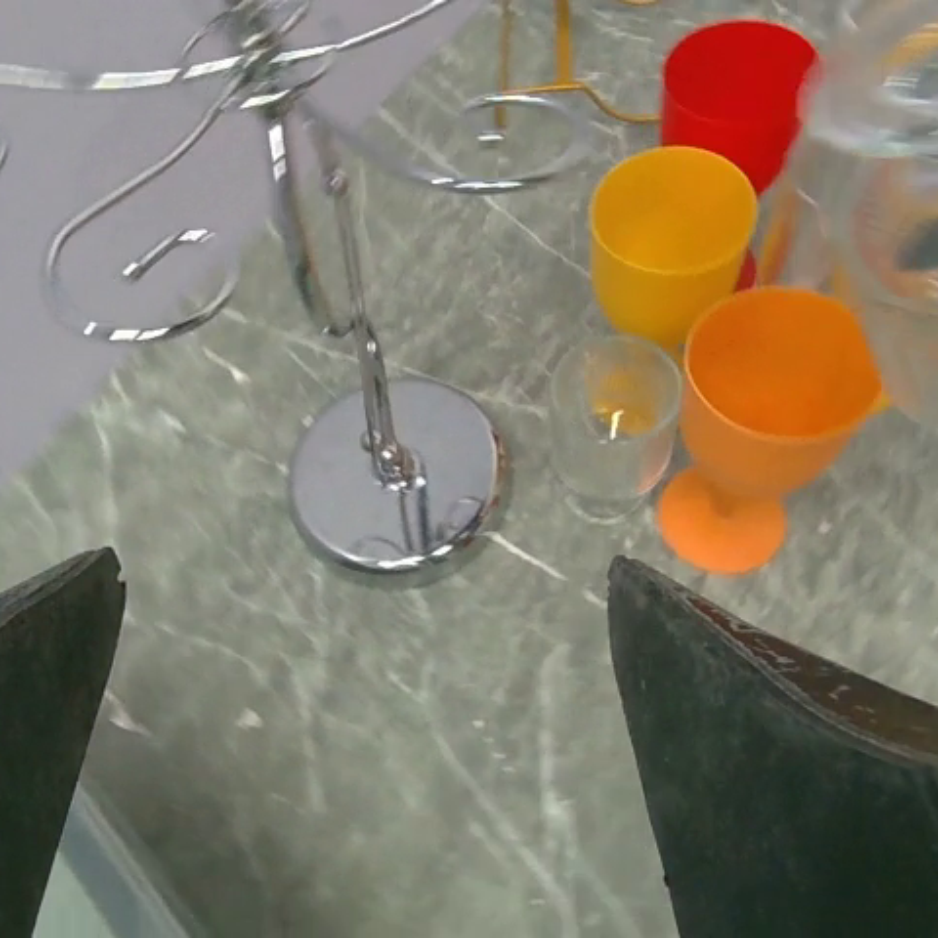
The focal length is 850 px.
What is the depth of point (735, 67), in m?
0.494
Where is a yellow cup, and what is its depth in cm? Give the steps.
Position in the image: (675, 204)
Edges: (633, 333), (694, 149)
Apparent span = √((694 - 633)² + (333 - 149)²) = 194 px
Physical span ≈ 10.0 cm
Depth = focal length × physical span / apparent span = 850 × 10.0 / 194 = 43.8 cm
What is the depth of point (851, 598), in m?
0.481
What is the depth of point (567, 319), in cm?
60.3
